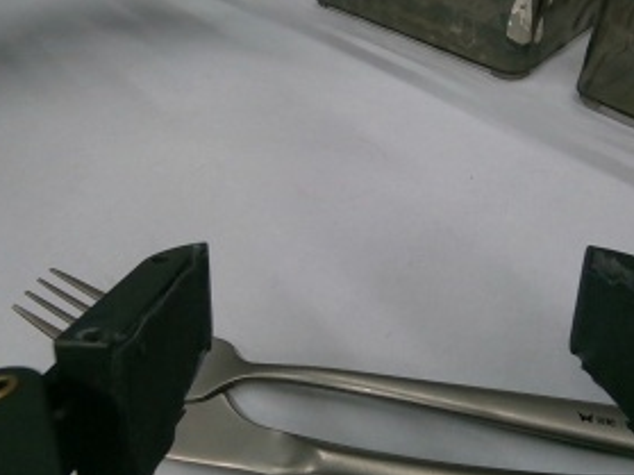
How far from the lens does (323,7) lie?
300mm

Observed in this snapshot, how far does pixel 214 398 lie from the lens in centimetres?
13.9

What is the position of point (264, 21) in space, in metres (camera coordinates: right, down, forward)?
(-0.031, -0.131, 0.299)

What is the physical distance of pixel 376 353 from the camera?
14.6 centimetres

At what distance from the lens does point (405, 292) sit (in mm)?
158

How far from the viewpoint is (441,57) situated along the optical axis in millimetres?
243

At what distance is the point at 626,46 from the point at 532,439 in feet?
0.480

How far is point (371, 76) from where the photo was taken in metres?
0.242

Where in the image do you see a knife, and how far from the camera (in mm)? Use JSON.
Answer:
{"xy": [317, 462], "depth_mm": 123}

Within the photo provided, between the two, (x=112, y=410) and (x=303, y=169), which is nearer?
(x=112, y=410)

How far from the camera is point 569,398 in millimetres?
128

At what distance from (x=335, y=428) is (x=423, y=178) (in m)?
0.101

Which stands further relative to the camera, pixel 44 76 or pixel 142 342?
pixel 44 76

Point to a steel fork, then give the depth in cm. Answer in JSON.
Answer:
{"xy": [407, 387], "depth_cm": 13.5}

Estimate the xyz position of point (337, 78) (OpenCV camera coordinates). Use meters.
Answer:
(0.010, -0.079, 0.246)

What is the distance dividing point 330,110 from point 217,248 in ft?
0.292

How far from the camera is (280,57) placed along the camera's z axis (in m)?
0.266

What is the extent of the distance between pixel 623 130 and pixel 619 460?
0.132m

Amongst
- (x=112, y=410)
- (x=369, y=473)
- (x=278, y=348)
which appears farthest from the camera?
(x=278, y=348)
